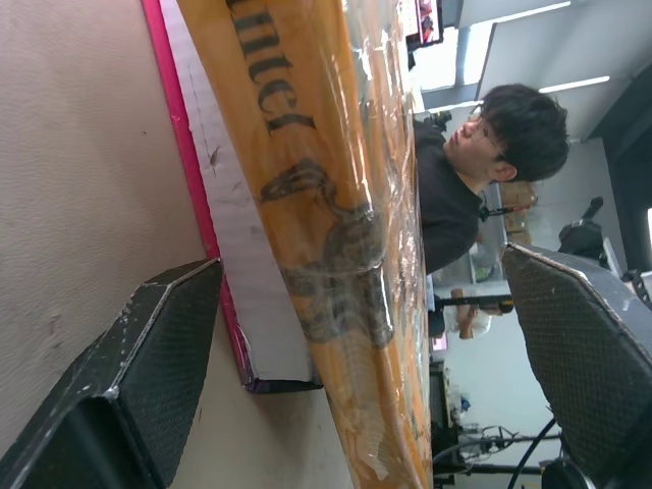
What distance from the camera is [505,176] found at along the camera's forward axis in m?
0.931

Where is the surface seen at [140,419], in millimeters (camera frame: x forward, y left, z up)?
(61, 28, -26)

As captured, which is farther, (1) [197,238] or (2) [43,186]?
(1) [197,238]

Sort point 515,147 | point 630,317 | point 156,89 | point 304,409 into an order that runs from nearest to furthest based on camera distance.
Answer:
point 630,317
point 156,89
point 304,409
point 515,147

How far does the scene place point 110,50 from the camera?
8.9cm

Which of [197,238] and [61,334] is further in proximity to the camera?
[197,238]

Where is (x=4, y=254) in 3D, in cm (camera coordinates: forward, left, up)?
(6.3, 5.1, -0.1)

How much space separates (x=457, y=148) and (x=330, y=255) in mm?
943

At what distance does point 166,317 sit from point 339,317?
35 millimetres

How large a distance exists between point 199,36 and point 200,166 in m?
0.054

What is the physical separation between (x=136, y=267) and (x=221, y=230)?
33mm

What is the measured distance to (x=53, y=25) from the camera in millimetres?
76

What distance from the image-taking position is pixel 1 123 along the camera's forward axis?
0.212ft

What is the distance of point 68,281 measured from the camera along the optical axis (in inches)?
2.84

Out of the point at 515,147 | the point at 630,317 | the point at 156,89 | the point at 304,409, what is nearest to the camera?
the point at 630,317

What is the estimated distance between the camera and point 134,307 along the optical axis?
70 mm

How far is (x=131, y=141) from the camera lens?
0.299 feet

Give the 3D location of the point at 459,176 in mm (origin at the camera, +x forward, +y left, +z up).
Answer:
(950, -316, 164)

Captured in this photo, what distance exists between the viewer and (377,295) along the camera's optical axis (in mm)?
82

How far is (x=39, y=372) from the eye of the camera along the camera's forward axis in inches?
2.57

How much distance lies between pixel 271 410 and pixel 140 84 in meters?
0.116

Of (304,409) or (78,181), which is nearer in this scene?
(78,181)

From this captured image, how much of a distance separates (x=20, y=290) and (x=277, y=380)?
87mm
